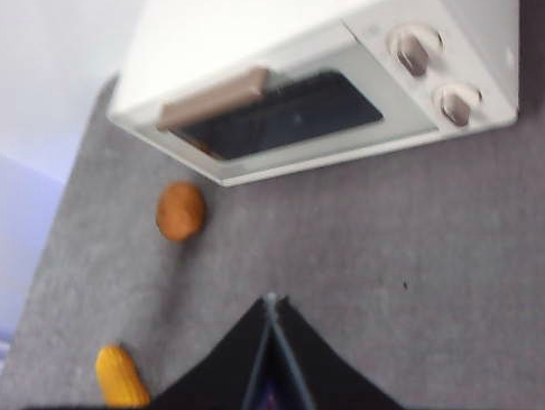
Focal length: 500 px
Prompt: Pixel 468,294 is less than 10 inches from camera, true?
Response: nope

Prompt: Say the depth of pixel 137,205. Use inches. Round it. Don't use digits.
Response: thirty-two inches

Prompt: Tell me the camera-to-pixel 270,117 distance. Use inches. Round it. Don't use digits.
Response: nineteen inches

